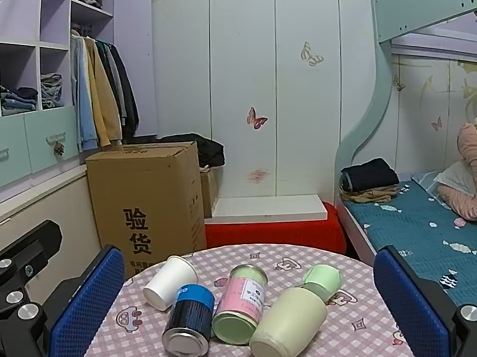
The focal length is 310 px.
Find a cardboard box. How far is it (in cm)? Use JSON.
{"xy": [210, 175], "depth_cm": 169.4}
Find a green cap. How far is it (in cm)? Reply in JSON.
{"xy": [323, 278], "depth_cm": 47.5}
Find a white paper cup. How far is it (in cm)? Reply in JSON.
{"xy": [160, 292], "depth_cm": 46.3}
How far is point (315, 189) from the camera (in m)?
1.93
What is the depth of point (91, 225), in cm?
124.4
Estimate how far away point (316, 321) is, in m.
0.38
